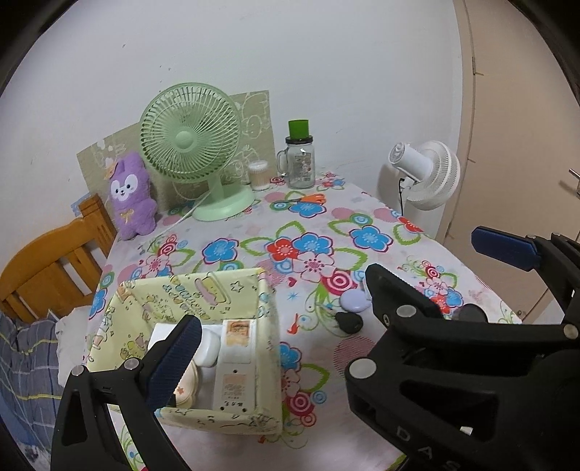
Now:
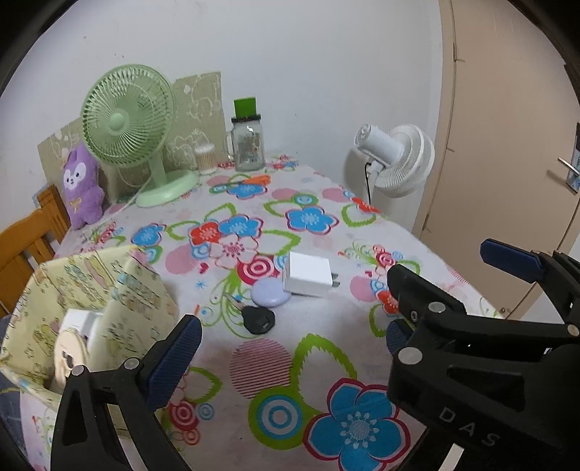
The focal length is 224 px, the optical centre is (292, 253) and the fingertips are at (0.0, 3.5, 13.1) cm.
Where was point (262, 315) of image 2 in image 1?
[352, 319]
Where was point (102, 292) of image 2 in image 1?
[207, 308]
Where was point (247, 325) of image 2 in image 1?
[342, 327]
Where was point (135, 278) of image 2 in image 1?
[270, 297]
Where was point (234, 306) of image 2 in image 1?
[327, 313]
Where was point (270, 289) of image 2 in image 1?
[355, 298]
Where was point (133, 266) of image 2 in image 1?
[266, 287]
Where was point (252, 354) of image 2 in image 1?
[350, 349]
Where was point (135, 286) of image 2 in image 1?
[271, 304]
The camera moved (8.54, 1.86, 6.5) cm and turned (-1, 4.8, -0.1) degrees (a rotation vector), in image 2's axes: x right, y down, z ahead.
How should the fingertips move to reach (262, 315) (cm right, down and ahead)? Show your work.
Match in image 1: (352, 319)
Lens distortion: too large to triangulate
Depth: about 21.6 cm
Right of the camera: about -3.0 cm
Down from the camera: about 6.3 cm
Offset = (right, down, depth) - fingertips = (-3.0, 6.3, 21.6) - (0.0, 3.5, 13.1) = (-3.0, 2.8, 8.5) cm
Would the fingertips close on that exact spot? no
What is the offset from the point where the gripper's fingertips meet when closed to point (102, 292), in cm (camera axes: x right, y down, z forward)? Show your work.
Match in image 1: (207, 308)
Lens distortion: too large to triangulate
Depth: about 17.5 cm
Right of the camera: about -20.7 cm
Down from the camera: about 4.2 cm
Offset = (right, down, depth) - fingertips = (-20.7, 4.2, 17.5) - (0.0, 3.5, 13.1) = (-20.7, 0.7, 4.4) cm
Would the fingertips close on that exact spot? no
